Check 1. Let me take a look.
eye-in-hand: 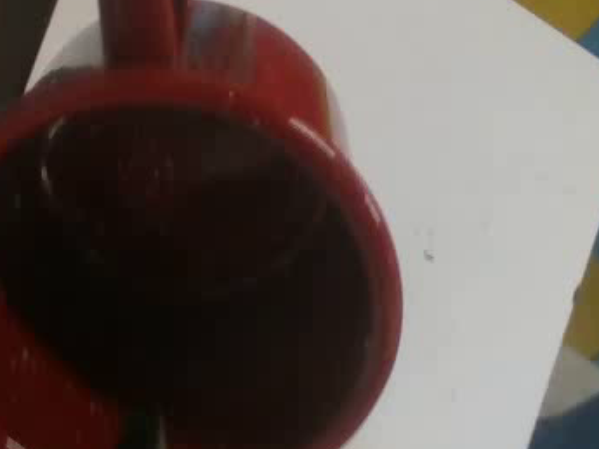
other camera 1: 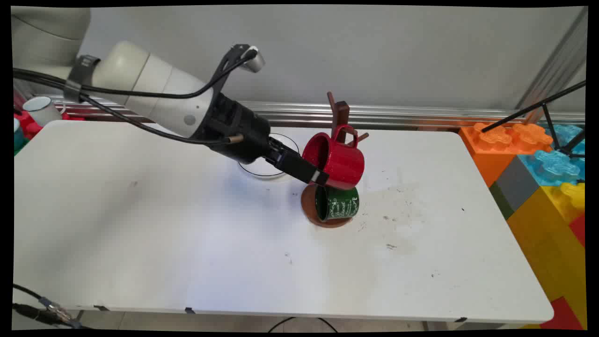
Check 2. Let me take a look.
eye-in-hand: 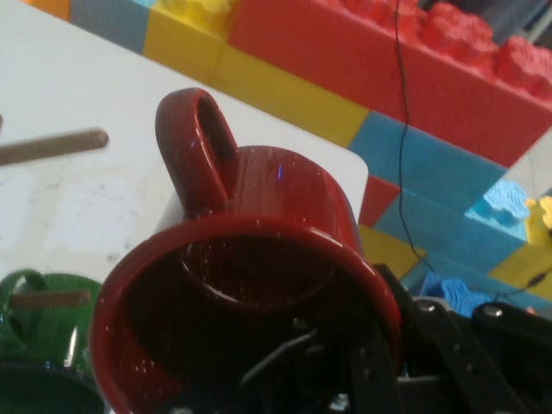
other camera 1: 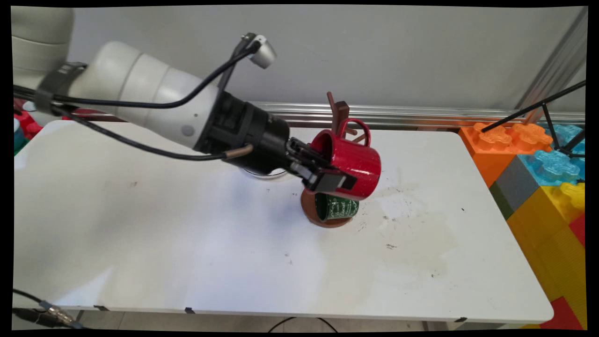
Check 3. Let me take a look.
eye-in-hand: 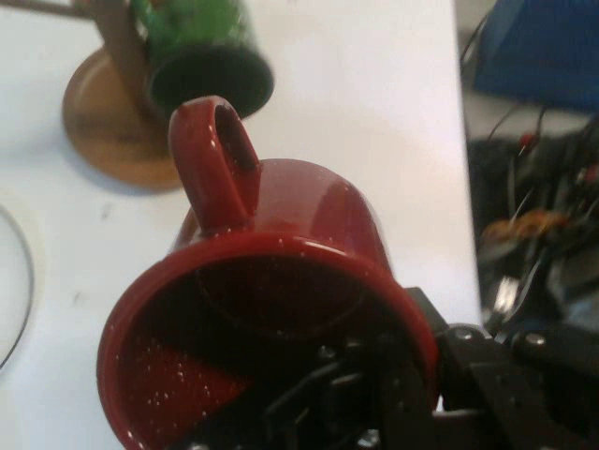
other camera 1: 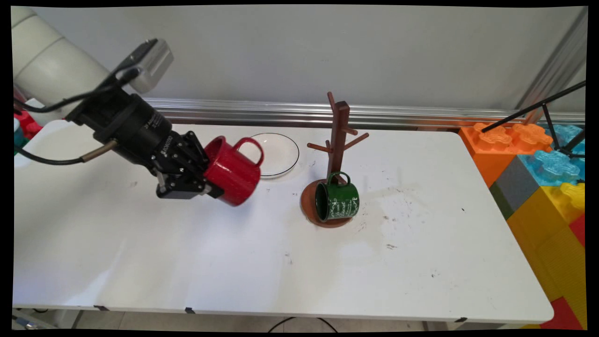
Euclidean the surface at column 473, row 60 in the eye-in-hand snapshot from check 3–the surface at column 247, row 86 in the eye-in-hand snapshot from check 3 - 38.8 in
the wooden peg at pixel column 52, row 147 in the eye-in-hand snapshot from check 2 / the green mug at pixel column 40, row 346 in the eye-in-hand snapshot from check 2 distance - 6.3 in
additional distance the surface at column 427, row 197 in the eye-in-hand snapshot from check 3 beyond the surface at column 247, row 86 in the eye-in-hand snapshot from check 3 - 2.7 in
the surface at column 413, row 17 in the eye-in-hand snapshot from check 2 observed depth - 37.3 in
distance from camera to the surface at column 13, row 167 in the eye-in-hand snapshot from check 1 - 10.2 in
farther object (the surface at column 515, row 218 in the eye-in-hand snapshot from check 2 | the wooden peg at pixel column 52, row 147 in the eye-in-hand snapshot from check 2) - The surface at column 515, row 218 in the eye-in-hand snapshot from check 2
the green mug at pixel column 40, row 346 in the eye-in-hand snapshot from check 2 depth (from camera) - 12.4 in
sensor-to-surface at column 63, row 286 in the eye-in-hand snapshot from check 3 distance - 17.7 in
